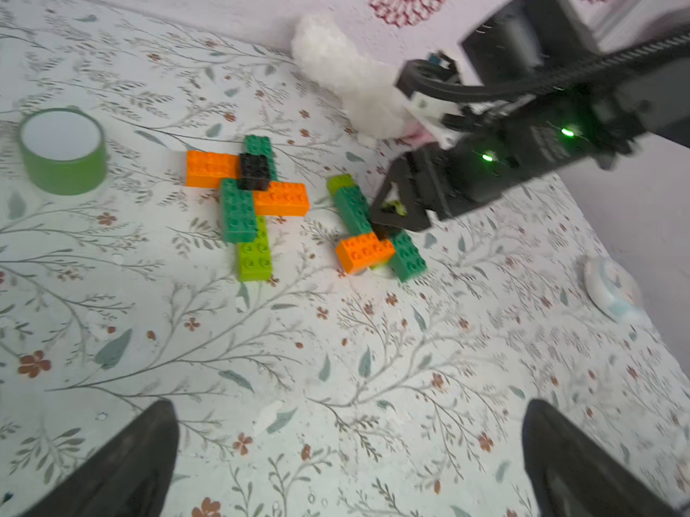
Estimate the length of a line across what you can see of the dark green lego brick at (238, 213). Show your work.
Physical size: about 5.5 cm
Edges: (238, 187), (239, 242)
Size in the image = sqrt((239 - 238)^2 + (242 - 187)^2) = 55 px
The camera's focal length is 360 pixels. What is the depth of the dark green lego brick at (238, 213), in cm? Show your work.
Distance from the camera = focal length * physical size / size in the image = 360 * 5.5 / 55 = 36.0 cm
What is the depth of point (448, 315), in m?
0.45
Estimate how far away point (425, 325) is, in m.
0.43
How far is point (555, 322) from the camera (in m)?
0.53
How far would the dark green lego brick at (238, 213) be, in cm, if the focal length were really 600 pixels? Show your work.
Distance from the camera = focal length * physical size / size in the image = 600 * 5.5 / 55 = 60.0 cm
